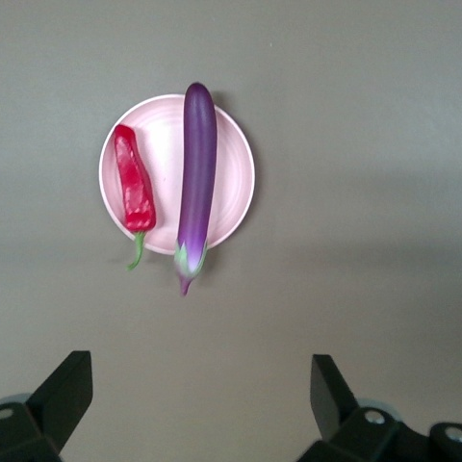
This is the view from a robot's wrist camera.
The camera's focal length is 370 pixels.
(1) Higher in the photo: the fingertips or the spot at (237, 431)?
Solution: the fingertips
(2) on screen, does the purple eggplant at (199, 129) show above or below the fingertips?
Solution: above
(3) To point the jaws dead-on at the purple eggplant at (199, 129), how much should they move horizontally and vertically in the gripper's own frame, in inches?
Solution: 1 left, 6 up
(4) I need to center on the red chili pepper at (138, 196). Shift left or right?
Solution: left
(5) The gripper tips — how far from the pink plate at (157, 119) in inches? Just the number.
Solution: 15
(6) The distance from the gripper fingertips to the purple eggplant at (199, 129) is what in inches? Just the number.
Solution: 12
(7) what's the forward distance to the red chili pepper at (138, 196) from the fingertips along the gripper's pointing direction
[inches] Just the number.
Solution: 12
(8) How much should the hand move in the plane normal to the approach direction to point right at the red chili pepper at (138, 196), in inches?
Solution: 4 left, 3 up
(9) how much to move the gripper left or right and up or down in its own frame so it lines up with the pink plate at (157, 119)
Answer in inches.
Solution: 3 left, 7 up
